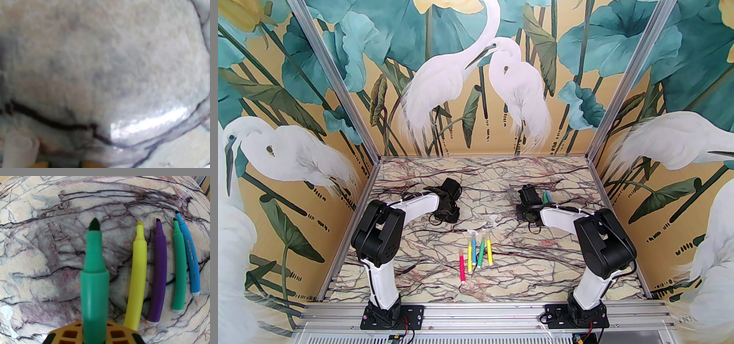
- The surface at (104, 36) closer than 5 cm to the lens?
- no
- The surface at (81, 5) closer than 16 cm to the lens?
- yes
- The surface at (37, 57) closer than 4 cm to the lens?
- no
